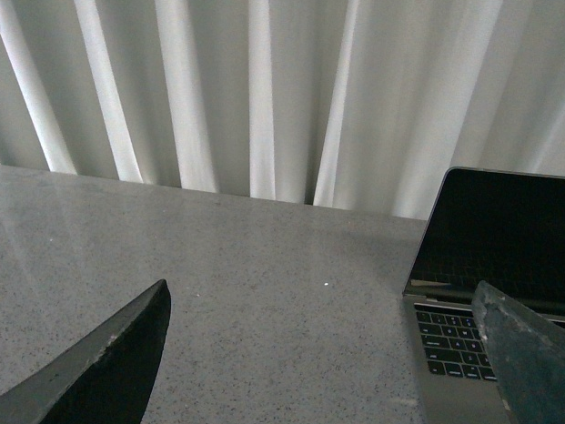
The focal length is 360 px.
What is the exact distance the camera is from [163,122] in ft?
2.272

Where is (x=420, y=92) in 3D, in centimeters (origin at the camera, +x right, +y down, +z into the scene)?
(22.4, -19.4, 58.8)

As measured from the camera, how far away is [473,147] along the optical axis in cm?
59.7

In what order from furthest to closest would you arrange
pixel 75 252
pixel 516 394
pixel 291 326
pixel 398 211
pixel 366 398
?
pixel 398 211 > pixel 75 252 > pixel 291 326 > pixel 366 398 > pixel 516 394

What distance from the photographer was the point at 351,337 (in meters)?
0.438

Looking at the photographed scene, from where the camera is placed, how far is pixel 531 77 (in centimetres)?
55.0

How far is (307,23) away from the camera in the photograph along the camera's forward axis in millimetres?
537

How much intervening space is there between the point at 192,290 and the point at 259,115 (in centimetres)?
31.1

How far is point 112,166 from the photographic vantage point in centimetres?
77.2

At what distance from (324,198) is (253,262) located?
0.224m

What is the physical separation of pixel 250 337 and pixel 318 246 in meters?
0.219

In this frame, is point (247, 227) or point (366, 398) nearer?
point (366, 398)

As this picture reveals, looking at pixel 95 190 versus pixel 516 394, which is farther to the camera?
pixel 95 190

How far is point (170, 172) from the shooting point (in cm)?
75.6

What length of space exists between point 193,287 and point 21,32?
0.531m

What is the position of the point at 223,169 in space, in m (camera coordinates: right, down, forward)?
(-0.116, -0.083, 0.714)

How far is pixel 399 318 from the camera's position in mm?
470

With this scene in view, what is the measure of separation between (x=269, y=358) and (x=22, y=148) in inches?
28.66

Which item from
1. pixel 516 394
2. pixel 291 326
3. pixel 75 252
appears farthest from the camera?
pixel 75 252

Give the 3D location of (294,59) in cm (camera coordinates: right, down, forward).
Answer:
(1.8, -23.3, 55.8)

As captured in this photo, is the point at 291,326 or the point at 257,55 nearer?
the point at 291,326

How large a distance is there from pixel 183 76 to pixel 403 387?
551 mm

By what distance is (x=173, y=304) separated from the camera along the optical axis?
0.468 m
